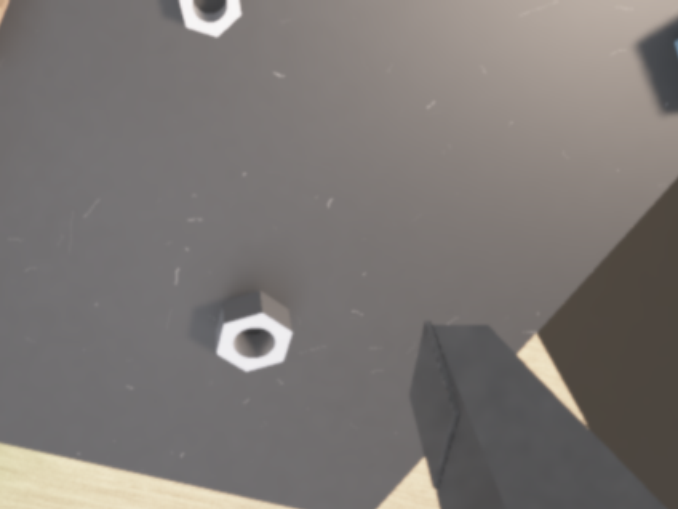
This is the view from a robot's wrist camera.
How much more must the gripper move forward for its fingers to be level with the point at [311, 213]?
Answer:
7.3 inches
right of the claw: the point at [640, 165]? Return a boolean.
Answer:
True
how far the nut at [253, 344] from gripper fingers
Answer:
9.4 inches
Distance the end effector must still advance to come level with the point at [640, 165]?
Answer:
7.5 inches
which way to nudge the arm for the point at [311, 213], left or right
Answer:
Right
